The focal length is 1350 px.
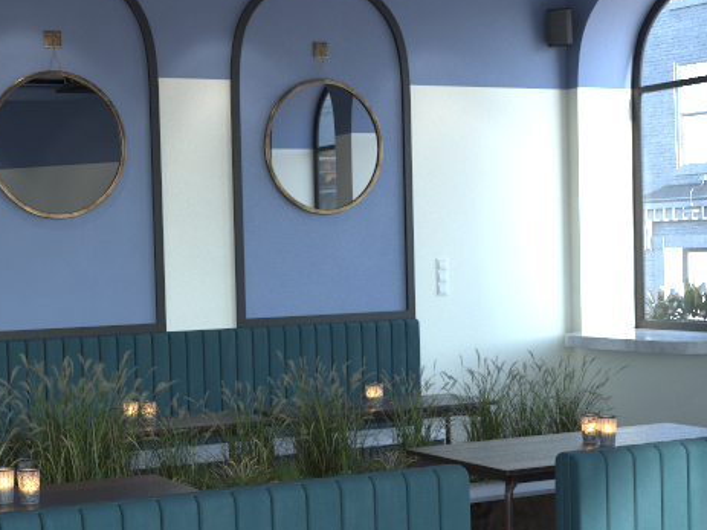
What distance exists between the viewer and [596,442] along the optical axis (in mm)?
5899

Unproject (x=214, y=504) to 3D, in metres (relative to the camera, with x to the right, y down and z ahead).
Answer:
(-0.37, 0.65, 3.62)

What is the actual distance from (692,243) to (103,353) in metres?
4.09

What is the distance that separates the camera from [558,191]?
964cm

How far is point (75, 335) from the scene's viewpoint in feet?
25.6

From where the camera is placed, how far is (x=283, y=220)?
8.54 meters

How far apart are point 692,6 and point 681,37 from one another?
0.21m

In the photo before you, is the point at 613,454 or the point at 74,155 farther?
the point at 74,155

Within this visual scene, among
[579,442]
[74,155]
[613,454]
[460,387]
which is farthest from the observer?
[460,387]

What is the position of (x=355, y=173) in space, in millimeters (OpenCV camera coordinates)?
(3, -587, 8800)

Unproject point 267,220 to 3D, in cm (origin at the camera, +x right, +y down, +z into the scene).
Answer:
(-54, -28, 849)

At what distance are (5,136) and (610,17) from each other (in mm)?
4302

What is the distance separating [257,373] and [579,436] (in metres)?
2.74

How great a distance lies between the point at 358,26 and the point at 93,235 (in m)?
2.26

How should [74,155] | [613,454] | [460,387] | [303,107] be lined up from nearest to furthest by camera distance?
[613,454]
[74,155]
[303,107]
[460,387]

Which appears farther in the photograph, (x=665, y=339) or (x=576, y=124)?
(x=576, y=124)

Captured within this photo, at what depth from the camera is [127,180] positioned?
801 cm

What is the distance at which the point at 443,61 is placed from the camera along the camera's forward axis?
9.16 meters

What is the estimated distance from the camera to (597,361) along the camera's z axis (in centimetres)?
948

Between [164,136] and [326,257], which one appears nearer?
[164,136]

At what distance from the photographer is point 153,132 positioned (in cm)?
807

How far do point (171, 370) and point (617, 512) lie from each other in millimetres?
4195

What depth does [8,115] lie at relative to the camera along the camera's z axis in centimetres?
762
